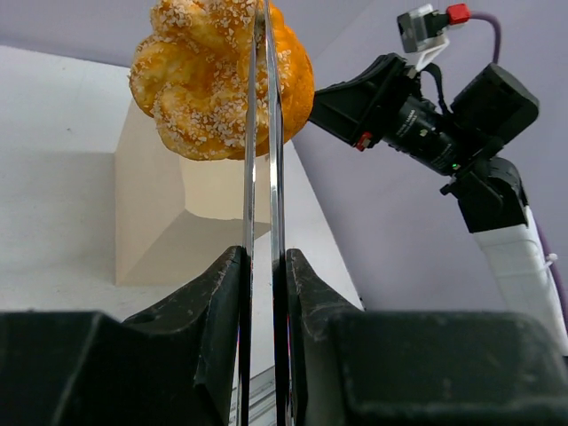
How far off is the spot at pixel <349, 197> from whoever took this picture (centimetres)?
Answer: 97.8 centimeters
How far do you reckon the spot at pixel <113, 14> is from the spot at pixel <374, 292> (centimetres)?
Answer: 88.6 centimeters
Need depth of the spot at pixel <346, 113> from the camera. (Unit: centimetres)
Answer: 37.5 centimeters
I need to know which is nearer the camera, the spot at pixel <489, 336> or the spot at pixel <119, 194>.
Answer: the spot at pixel <489, 336>
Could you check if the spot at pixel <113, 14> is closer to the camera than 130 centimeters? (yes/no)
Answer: yes
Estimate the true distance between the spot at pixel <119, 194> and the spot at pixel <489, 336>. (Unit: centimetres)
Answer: 65.1 centimeters
